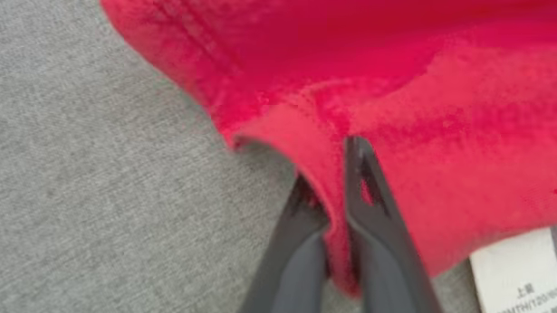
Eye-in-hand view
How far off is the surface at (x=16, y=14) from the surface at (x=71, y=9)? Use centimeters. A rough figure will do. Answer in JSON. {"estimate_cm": 2}
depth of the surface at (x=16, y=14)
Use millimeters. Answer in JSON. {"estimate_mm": 163}
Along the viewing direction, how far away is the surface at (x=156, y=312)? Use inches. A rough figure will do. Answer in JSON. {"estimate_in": 5}
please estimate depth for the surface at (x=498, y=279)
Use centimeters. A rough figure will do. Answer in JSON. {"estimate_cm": 13}
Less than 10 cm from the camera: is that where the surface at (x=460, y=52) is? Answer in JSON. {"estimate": false}
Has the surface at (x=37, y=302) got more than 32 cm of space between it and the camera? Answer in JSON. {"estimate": false}
